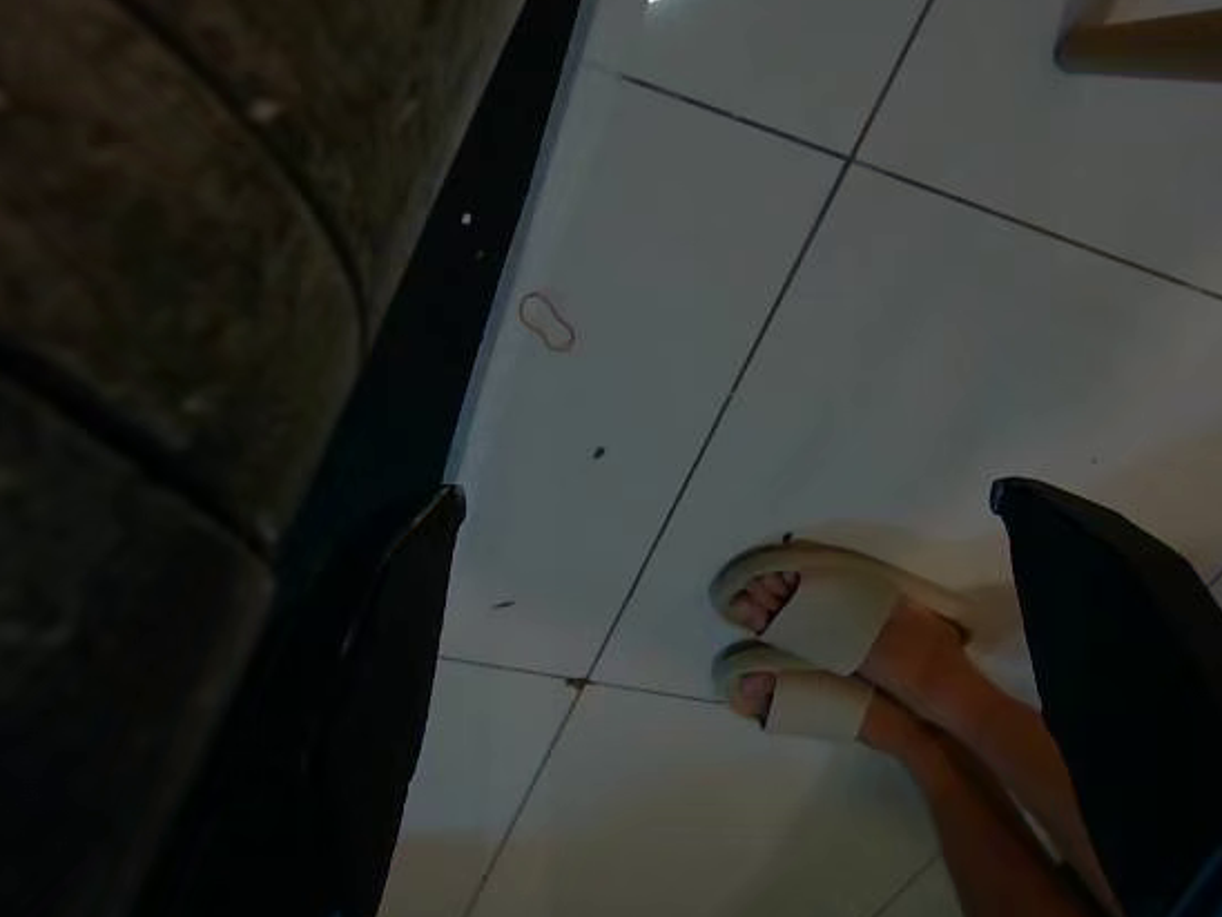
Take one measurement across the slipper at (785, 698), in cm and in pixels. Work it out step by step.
Physical size ≈ 7.4 cm
Edges: (773, 733), (800, 660)
Size in the image = sqrt((800 - 773)^2 + (733 - 660)^2) = 78 px
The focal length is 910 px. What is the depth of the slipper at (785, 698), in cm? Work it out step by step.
Depth = focal length * physical size / size in the image = 910 * 7.4 / 78 = 86.3 cm
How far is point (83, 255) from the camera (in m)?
0.080
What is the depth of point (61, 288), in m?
0.073
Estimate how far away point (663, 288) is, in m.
0.613
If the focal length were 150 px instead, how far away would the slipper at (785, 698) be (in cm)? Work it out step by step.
Depth = focal length * physical size / size in the image = 150 * 7.4 / 78 = 14.2 cm
